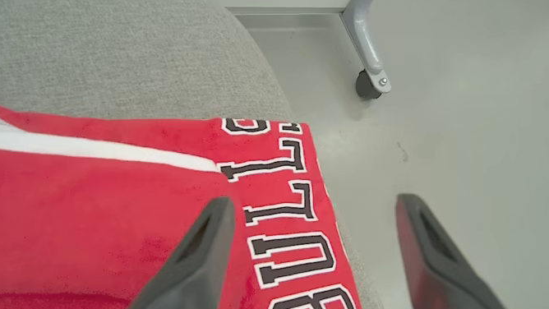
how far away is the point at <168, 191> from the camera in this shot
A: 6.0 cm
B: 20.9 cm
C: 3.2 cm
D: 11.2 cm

B

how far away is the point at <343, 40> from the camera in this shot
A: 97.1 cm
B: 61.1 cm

A

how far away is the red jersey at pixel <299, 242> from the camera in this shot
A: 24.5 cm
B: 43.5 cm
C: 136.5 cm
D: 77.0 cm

A

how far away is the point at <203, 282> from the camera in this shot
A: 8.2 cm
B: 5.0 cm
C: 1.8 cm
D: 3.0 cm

A

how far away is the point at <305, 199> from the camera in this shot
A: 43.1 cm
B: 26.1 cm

B

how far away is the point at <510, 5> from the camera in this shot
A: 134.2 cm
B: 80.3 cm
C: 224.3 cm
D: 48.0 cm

A

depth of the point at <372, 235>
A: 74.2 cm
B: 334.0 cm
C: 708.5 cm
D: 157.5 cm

A

